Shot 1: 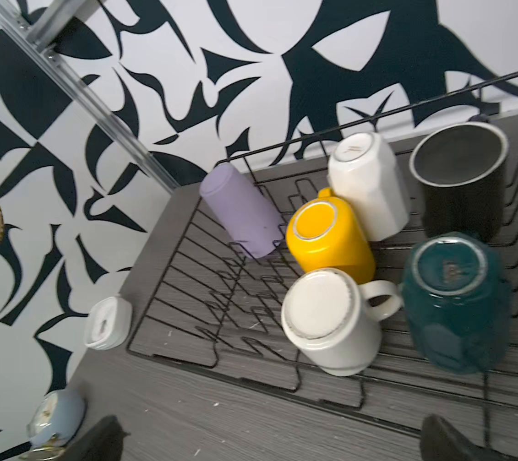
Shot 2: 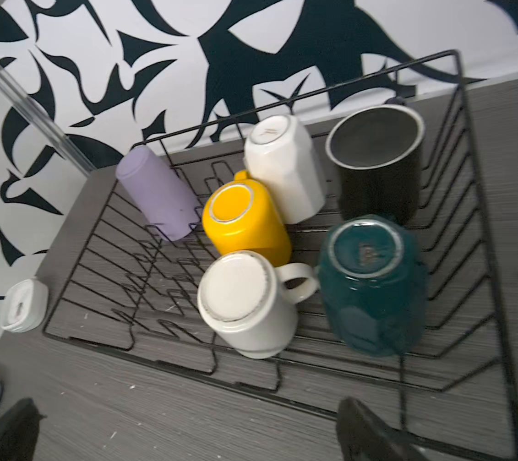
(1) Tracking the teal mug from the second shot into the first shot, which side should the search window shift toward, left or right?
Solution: Right.
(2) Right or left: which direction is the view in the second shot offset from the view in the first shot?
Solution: Right.
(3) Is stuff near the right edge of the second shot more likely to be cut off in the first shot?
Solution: Yes.
